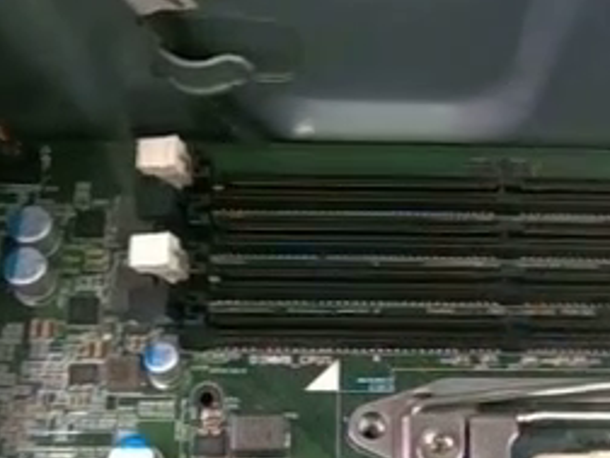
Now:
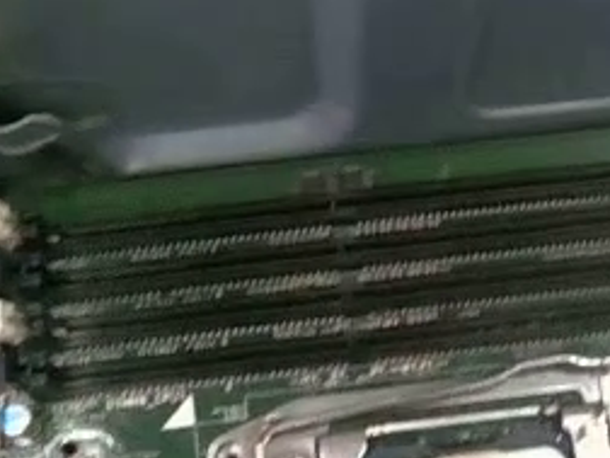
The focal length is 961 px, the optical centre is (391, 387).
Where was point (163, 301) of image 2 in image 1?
[322, 262]
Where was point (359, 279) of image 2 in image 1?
[520, 266]
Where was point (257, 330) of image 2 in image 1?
[411, 305]
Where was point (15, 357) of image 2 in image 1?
[173, 294]
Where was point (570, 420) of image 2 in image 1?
out of view
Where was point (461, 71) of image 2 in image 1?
out of view
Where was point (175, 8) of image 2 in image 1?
out of view
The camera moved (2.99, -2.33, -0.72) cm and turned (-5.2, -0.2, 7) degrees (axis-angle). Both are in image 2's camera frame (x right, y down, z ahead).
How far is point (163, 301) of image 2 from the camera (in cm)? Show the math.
In image 1: (322, 262)
Lens distortion: small
With the camera's turn undone = (322, 262) rotated by (5.2, 0.2, -7) degrees = (304, 182)
Shift in x = 304 - 163 = 141 px
Pixels from centre = 304 - 391 = -87 px
Depth = (focal length * move right - pixels from centre * move ahead) / shift = (961 * 2.99 - (-87) * (-0.72)) / 141 = (2873.39 - 62.64) / 141 = 2810.75 / 141 = 19.9 cm
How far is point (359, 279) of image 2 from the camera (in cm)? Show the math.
In image 1: (520, 266)
Lens distortion: small
With the camera's turn undone = (520, 266) rotated by (5.2, 0.2, -7) degrees = (504, 161)
Shift in x = 504 - 359 = 145 px
Pixels from centre = 504 - 391 = 113 px
Depth = (focal length * move right - pixels from centre * move ahead) / shift = (961 * 2.99 - 113 * (-0.72)) / 145 = (2873.39 - (-81.36)) / 145 = 2954.75 / 145 = 20.4 cm
